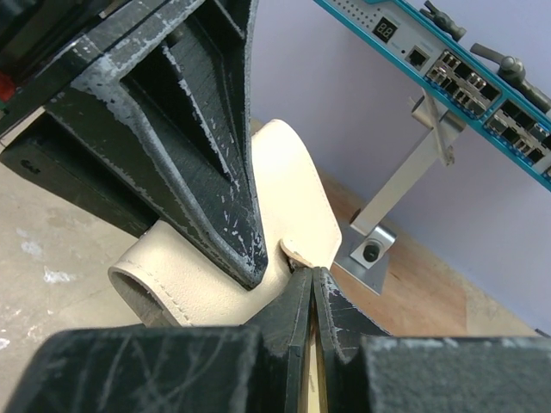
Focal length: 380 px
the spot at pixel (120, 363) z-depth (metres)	0.033
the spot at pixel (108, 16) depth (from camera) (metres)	0.085
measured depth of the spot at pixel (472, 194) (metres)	0.648
